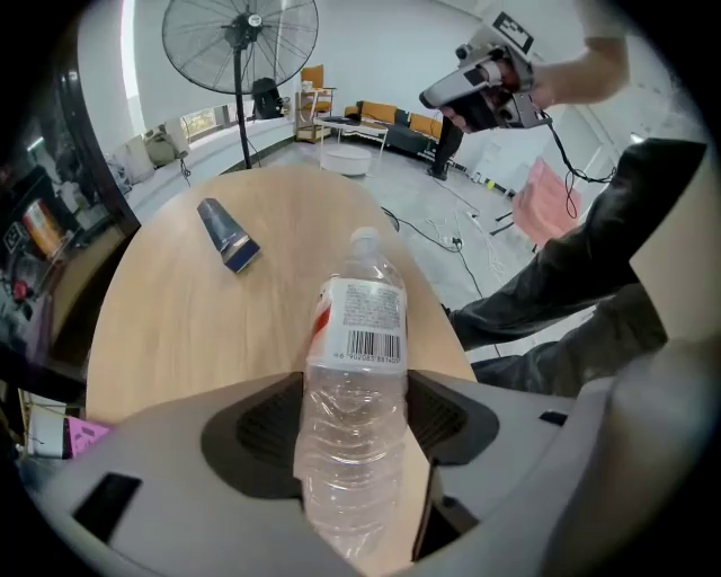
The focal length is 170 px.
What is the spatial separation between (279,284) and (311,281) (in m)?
0.036

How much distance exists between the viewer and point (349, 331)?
86mm

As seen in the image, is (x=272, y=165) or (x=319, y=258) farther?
(x=272, y=165)

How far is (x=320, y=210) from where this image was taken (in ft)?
0.875

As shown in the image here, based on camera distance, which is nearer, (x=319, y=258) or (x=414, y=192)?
(x=319, y=258)

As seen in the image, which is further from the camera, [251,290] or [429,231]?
[429,231]

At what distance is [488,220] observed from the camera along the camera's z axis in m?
1.481

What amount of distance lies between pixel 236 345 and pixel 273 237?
150 mm

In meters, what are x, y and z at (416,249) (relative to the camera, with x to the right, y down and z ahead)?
(0.342, -0.249, 0.971)

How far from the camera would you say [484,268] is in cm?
101.5

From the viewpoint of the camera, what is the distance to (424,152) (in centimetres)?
201.6

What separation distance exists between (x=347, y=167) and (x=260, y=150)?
102.0cm

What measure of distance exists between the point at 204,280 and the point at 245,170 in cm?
35.1

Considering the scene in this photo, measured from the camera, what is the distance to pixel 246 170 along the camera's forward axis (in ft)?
1.083

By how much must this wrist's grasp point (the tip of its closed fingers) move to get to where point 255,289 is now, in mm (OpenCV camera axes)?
(-123, -56, 62)

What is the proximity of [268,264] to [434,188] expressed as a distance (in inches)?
78.25

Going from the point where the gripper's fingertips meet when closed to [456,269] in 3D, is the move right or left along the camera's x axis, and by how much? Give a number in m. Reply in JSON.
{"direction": "right", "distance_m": 0.585}

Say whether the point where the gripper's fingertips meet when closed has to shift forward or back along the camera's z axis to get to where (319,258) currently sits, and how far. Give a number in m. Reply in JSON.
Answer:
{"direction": "forward", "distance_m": 0.099}

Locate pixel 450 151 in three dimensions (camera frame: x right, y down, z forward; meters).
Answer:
(1.099, -1.689, 1.568)

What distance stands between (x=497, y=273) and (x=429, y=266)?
596mm

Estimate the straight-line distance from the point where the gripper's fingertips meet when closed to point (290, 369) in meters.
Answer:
0.076

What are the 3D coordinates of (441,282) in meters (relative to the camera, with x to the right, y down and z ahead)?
(0.443, -0.049, 0.867)

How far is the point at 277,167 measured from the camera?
1.156 feet

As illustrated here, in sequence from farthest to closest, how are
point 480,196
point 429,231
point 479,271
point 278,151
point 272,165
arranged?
point 480,196, point 278,151, point 272,165, point 429,231, point 479,271

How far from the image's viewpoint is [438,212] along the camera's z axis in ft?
4.242

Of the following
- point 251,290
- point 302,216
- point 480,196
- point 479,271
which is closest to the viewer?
point 251,290

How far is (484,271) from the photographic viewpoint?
100.0 centimetres
